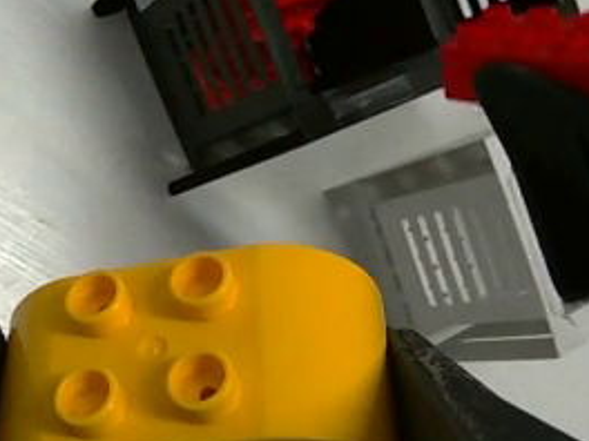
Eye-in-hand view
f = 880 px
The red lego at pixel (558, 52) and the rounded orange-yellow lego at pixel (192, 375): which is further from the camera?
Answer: the red lego
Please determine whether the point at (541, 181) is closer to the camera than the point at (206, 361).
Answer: no
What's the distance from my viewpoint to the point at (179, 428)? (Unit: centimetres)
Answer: 11.4 centimeters
